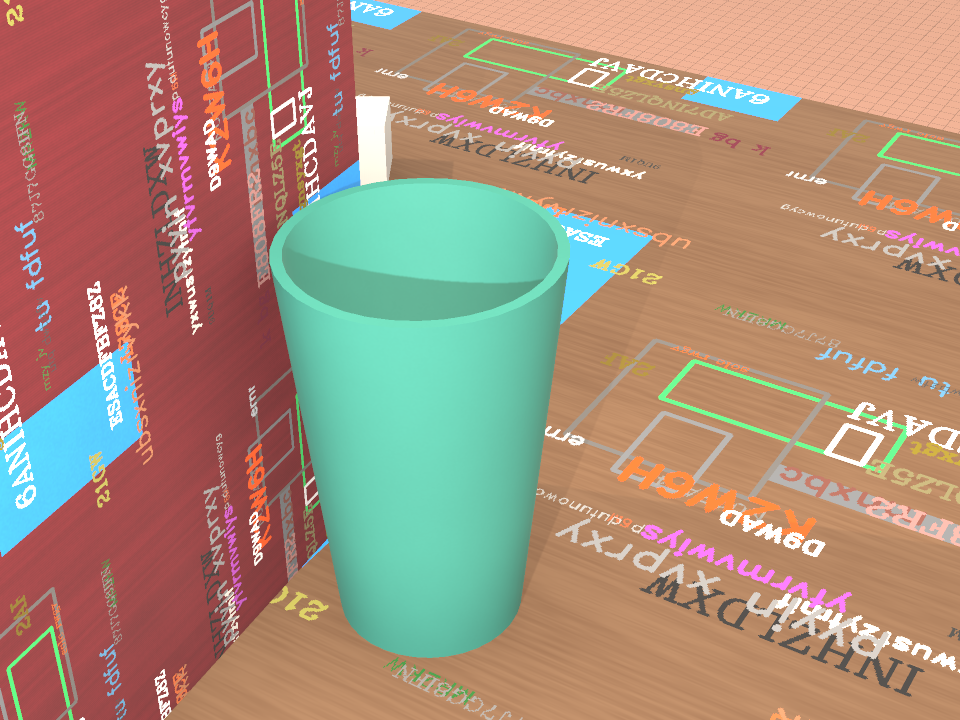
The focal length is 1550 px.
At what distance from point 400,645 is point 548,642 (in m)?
0.04

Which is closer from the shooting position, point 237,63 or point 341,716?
point 237,63

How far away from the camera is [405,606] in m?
0.40

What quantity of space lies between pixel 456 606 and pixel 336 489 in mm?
46

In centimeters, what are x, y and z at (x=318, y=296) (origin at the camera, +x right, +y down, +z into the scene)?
(-4.2, -1.6, 39.8)

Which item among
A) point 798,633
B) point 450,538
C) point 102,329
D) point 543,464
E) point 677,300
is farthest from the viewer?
point 677,300

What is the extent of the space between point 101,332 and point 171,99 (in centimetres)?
5.2

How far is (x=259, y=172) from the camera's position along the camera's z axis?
372 mm

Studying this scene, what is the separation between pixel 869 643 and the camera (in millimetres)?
418

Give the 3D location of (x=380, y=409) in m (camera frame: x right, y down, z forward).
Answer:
(-0.023, 0.012, 0.360)

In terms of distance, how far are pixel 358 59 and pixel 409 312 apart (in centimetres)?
36.2

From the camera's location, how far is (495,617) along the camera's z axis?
415mm

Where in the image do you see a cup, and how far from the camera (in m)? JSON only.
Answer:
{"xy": [424, 396], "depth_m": 0.356}

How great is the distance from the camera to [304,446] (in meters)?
0.43

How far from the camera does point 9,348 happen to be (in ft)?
1.00

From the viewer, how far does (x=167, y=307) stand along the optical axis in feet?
1.15

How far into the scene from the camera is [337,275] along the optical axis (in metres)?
0.40

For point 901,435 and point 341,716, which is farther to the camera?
point 901,435
